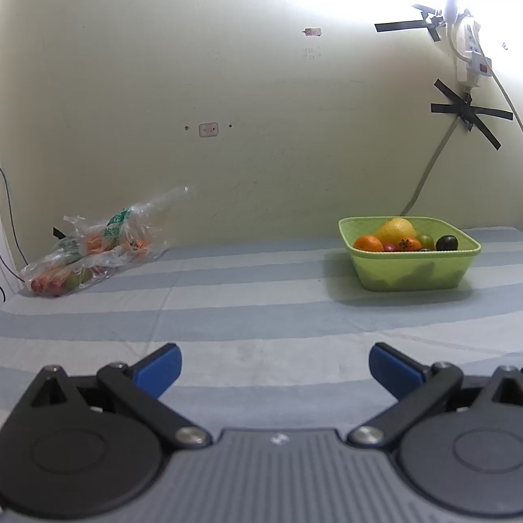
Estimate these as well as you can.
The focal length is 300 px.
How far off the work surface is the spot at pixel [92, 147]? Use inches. 9.1in
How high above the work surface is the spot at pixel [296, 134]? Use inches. 7.3in
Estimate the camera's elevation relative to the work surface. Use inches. 6.7in
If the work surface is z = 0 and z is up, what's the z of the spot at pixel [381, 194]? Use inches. 2.7in
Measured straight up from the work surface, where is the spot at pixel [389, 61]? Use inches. 13.0in
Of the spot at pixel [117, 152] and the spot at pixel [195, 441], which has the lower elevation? the spot at pixel [195, 441]
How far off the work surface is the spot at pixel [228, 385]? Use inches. 0.0in
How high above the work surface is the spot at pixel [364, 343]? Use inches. 0.0in
